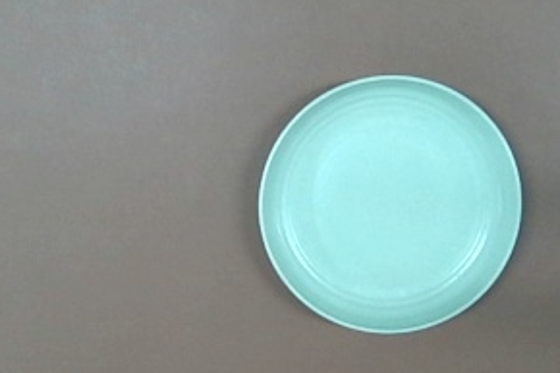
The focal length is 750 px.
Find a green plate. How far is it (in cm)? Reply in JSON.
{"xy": [392, 198], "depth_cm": 59.3}
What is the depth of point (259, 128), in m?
0.60
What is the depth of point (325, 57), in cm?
58.4
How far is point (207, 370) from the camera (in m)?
0.64
